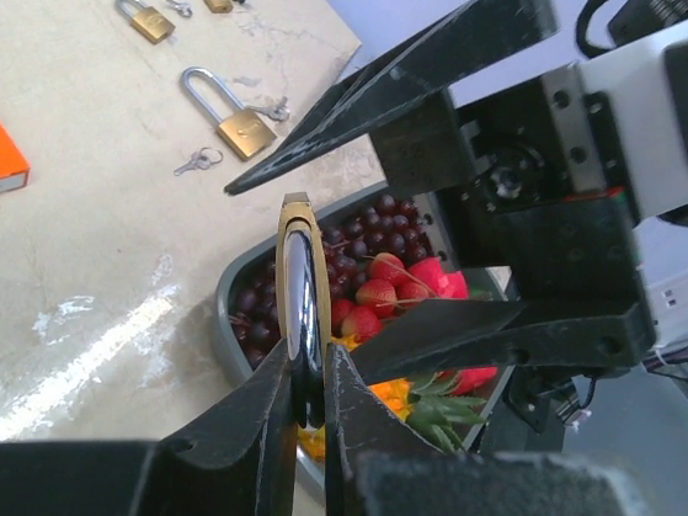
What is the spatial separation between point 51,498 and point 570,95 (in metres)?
0.17

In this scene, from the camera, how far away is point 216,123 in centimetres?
51.0

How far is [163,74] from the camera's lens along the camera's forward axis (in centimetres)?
49.7

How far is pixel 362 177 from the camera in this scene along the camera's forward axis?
2.038 feet

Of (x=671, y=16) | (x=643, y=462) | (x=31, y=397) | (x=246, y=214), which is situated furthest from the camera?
(x=643, y=462)

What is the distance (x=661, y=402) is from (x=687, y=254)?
267 millimetres

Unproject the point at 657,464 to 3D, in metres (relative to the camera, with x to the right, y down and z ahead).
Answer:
(0.483, 0.318, 0.727)

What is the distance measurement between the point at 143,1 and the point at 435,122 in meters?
0.48

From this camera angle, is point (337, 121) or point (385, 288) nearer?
point (337, 121)

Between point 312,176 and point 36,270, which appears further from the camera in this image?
point 312,176

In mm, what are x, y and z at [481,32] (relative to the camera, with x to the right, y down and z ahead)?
(42, -69, 147)

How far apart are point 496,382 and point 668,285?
20.3 cm

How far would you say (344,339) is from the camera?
390 mm

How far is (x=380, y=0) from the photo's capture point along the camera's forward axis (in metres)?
0.78

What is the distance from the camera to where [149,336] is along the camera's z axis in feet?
1.22

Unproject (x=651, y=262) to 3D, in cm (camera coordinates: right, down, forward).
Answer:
(51.1, 0.8, 79.5)

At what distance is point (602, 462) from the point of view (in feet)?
0.11

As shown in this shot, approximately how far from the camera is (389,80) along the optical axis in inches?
6.38

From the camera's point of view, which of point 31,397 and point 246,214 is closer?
point 31,397

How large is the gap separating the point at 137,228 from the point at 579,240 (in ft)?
1.15

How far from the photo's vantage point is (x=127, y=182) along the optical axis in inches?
16.47

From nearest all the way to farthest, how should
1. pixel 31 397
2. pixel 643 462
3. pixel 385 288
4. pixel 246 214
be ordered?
pixel 31 397, pixel 385 288, pixel 246 214, pixel 643 462

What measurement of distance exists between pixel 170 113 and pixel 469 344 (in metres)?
0.41
